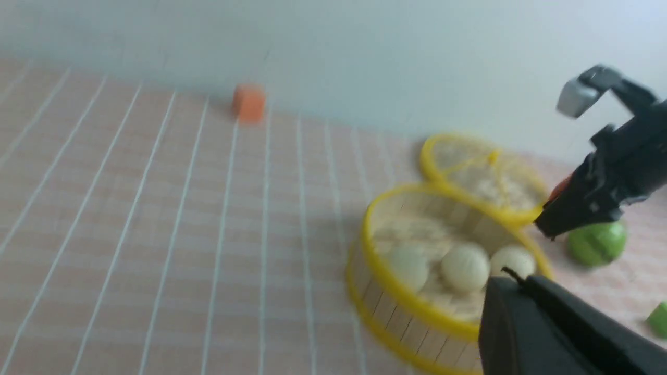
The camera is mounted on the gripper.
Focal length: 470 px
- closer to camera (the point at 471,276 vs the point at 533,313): the point at 533,313
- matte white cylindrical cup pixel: not visible
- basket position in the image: 396,291
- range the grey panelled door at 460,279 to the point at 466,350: not in this picture
